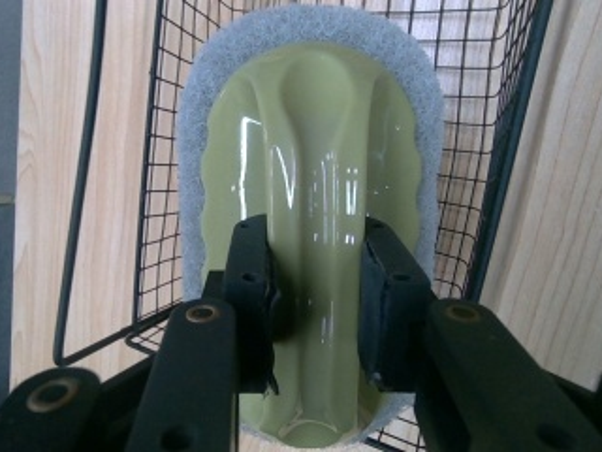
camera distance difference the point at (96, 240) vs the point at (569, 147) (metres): 0.114
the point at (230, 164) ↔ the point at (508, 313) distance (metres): 0.172
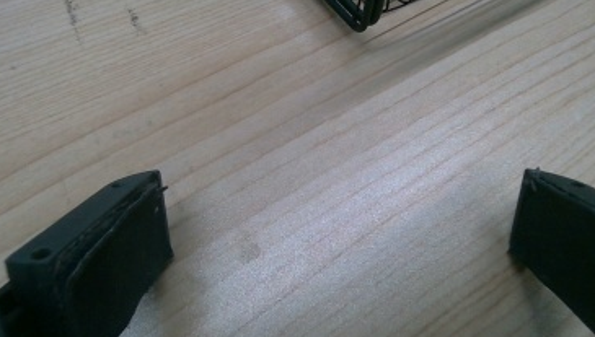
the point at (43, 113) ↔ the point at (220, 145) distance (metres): 0.062
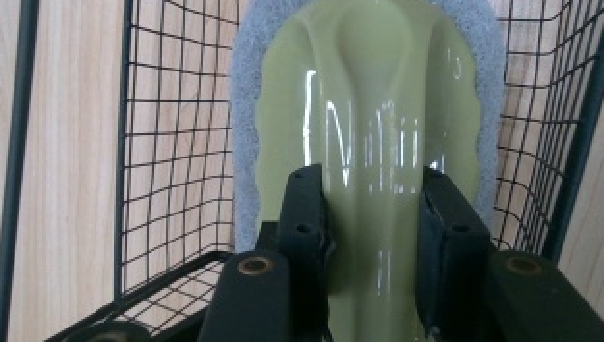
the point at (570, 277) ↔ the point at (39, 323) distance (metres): 0.351
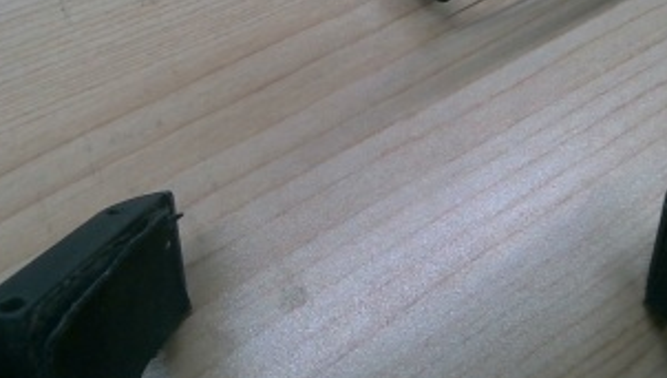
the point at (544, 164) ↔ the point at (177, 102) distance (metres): 0.089
